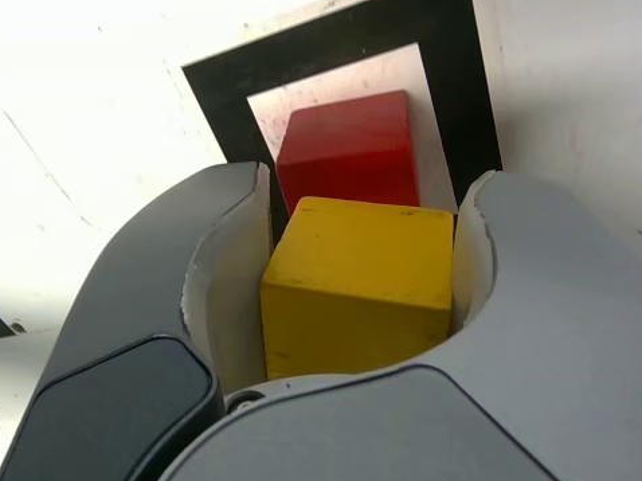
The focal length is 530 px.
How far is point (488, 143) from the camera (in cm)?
18.4
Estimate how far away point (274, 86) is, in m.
0.18
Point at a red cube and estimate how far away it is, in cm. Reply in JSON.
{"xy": [345, 149], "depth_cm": 15.5}
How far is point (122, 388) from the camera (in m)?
0.07
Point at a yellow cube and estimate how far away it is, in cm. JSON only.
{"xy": [357, 276], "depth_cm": 11.0}
